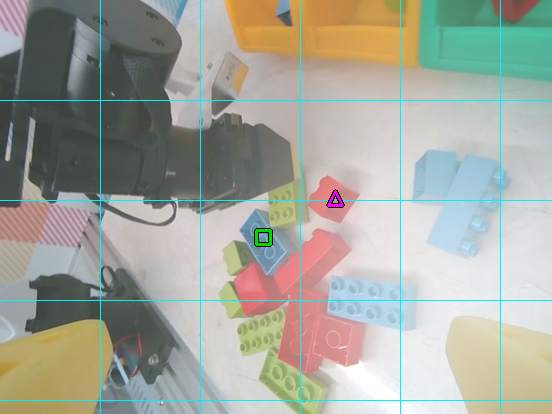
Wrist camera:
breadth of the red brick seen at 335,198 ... 3.5 cm
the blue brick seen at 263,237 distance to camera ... 33.8 cm
